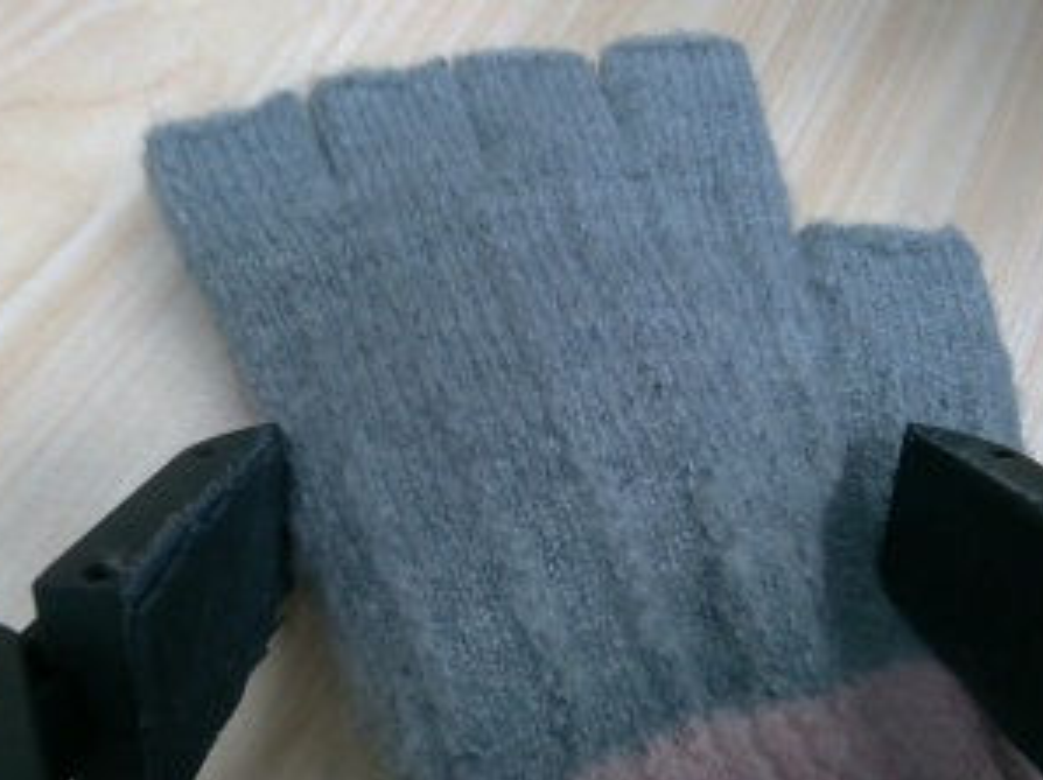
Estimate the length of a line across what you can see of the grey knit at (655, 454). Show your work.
Real size ≈ 8.8 cm
Edges: (497, 53), (753, 700)
Size in the image = √((753 − 497)² + (700 − 53)²) = 696 px
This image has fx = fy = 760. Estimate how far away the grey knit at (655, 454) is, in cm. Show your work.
Distance from the camera = focal length × real size ÷ size in the image = 760 × 8.8 ÷ 696 = 9.6 cm
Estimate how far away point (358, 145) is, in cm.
9.7
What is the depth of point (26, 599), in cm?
9.9
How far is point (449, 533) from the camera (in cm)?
7.9
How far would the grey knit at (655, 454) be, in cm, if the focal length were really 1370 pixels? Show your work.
Distance from the camera = focal length × real size ÷ size in the image = 1370 × 8.8 ÷ 696 = 17.3 cm
